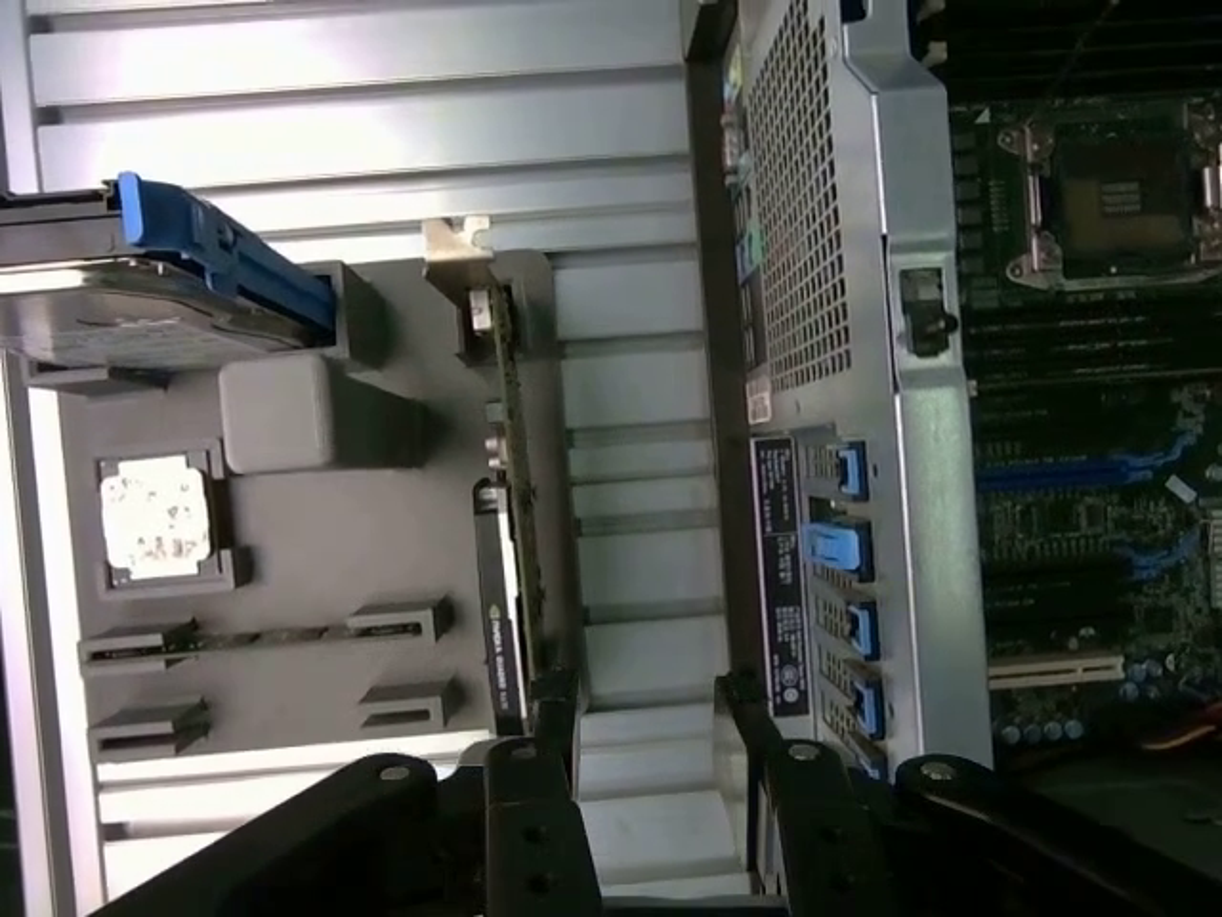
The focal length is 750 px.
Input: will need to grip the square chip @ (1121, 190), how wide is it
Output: 6.1 cm
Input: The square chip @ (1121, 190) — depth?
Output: 31.6 cm
